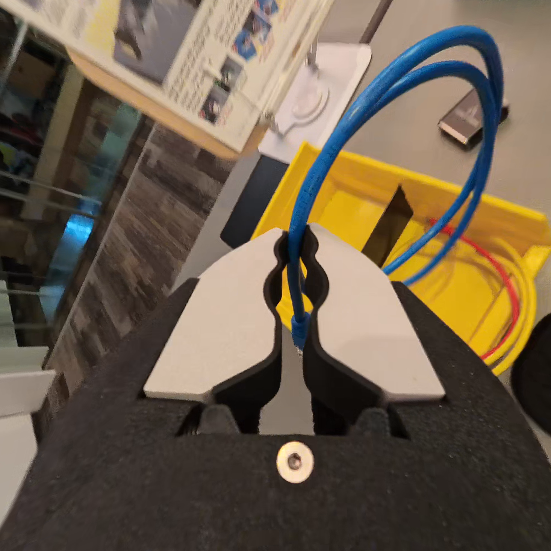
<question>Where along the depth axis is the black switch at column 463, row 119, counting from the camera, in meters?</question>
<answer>around 0.339 meters</answer>
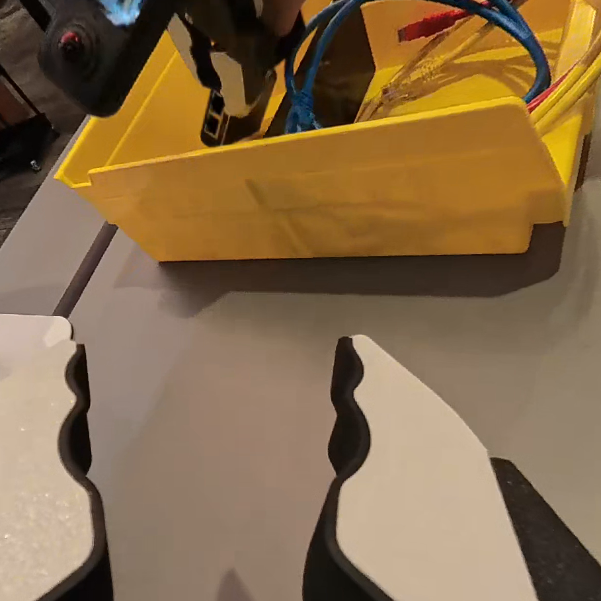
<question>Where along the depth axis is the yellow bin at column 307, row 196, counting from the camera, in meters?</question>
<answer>around 0.305 meters</answer>
